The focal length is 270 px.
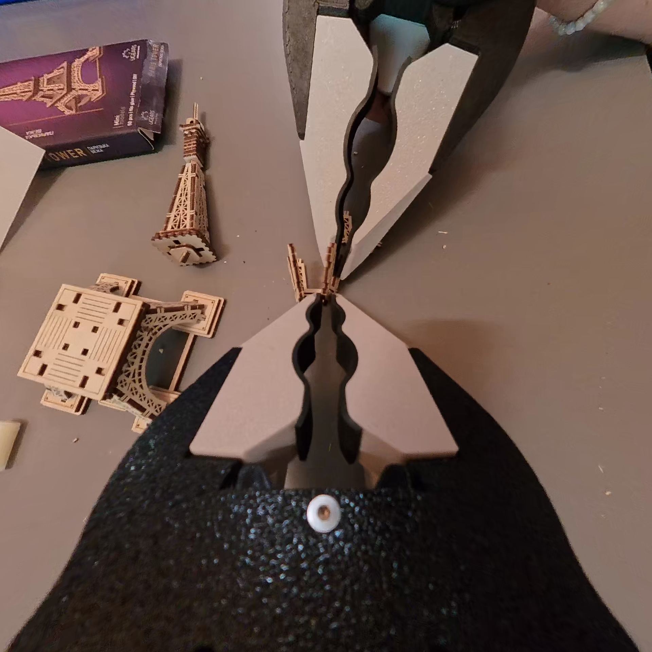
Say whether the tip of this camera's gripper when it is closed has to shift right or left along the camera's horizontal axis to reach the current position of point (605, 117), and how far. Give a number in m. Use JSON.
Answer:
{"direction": "right", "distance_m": 0.184}

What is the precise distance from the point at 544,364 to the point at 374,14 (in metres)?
0.177

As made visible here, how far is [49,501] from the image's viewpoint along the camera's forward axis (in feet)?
0.476

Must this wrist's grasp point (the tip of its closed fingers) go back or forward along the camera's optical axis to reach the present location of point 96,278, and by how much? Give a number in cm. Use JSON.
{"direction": "forward", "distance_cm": 2.5}

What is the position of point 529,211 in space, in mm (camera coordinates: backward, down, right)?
(-168, -70, 125)

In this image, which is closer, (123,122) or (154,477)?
(154,477)

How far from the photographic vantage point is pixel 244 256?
0.175 metres

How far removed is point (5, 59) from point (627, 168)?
1.611 feet

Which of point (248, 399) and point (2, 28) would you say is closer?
point (248, 399)

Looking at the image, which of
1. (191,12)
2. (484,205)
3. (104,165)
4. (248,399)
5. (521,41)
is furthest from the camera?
(191,12)

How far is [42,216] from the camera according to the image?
193 mm

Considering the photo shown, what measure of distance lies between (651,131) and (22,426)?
0.423m

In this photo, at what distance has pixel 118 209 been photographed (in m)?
0.191

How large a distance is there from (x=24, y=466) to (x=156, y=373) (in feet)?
0.276

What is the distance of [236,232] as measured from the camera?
179 millimetres

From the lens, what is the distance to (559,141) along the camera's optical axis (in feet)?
0.585

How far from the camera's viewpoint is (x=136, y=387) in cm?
13.4

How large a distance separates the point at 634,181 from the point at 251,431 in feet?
0.841

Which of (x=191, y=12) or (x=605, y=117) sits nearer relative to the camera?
(x=605, y=117)

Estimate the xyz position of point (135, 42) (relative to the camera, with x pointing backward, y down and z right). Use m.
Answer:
(-0.209, -0.216, -0.145)

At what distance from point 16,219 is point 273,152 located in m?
0.189

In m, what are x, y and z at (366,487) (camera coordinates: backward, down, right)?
(-0.136, 0.080, 0.020)

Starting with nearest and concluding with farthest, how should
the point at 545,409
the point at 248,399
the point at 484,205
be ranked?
the point at 248,399
the point at 545,409
the point at 484,205

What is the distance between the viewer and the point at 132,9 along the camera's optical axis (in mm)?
245

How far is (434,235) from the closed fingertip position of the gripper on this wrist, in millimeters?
80

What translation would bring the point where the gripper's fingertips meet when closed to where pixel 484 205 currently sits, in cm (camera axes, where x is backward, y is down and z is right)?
(-1.8, -6.1, 9.9)

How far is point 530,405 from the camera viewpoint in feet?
0.460
